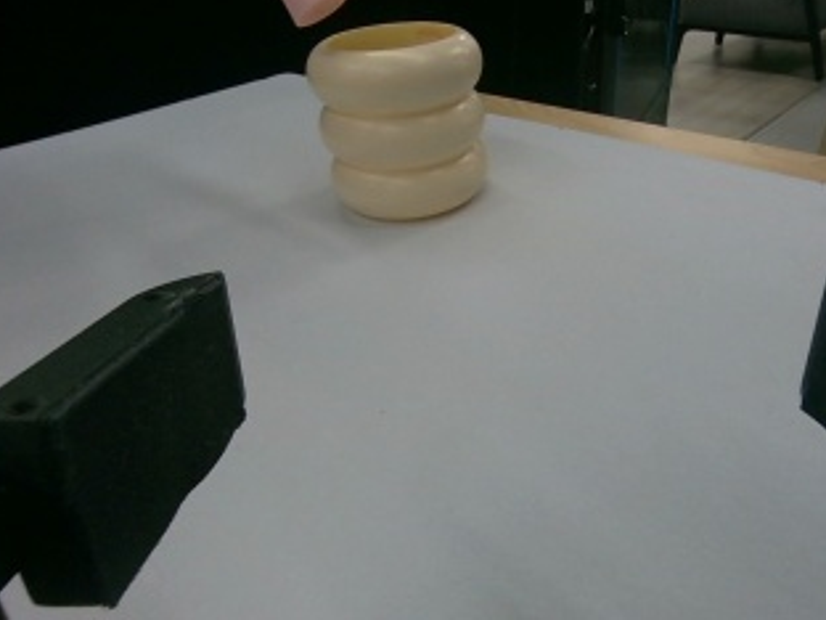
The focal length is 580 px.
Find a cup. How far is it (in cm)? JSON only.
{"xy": [401, 115], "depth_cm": 31.8}
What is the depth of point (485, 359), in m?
0.247
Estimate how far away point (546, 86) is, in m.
1.554
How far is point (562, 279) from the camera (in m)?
0.293
